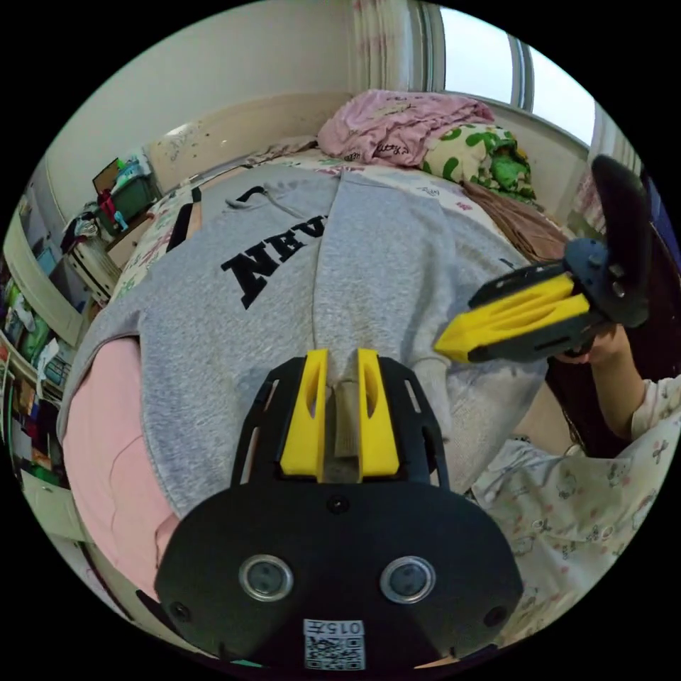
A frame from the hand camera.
Operator: Give me the range from the camera to pixel <241, 272>. Report lengths in cm.
Robot: Approximately 29.5 centimeters.
Operator: Pixel <251, 195> — depth, in cm?
Robot: About 48.0 centimeters from the camera.
Operator: Check if pixel <387, 172> is closer to camera than pixel <212, 435>. Answer yes or no.
Robot: No
Operator: How far is pixel <251, 195> away from pixel <189, 354>, in cm?
Robot: It's about 55.8 centimeters.
Operator: I'm wondering how far pixel <399, 214> is from pixel <212, 435>. Report lengths in cm.
Robot: The distance is about 51.0 centimeters.
